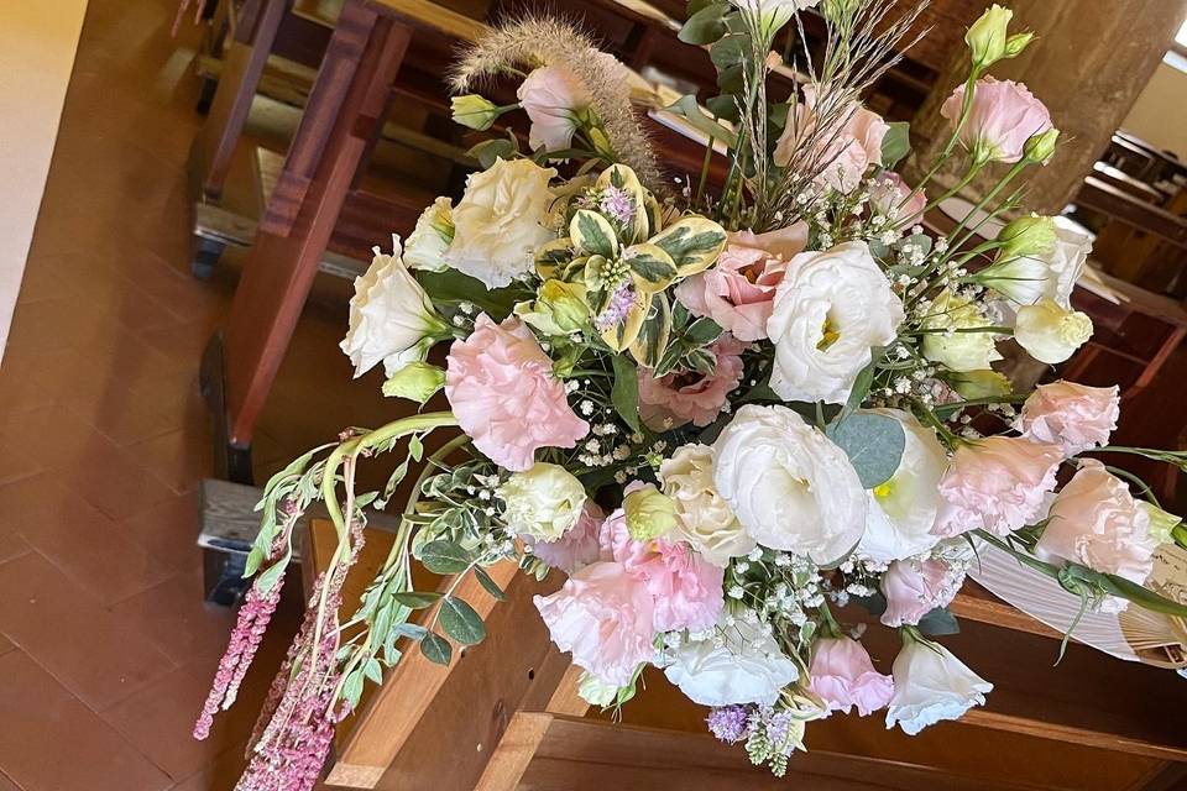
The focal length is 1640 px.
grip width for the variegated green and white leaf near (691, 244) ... 2 centimetres
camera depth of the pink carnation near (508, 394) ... 67 centimetres
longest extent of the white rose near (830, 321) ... 7 centimetres
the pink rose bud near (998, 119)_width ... 5 centimetres
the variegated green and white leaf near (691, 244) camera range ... 67 centimetres
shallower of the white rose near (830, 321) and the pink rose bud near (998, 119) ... the white rose
